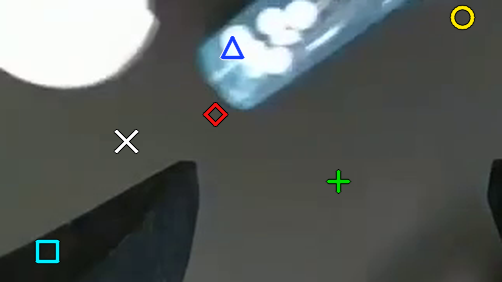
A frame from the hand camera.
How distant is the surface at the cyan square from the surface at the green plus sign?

~12.7 cm

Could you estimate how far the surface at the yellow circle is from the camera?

Around 14.4 cm.

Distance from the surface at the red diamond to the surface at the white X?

Somewhere around 3.0 cm.

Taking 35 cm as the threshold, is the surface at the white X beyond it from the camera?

nope

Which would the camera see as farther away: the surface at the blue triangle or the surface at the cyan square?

The surface at the blue triangle.

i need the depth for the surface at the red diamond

Around 16.3 cm.

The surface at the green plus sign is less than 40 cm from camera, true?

yep

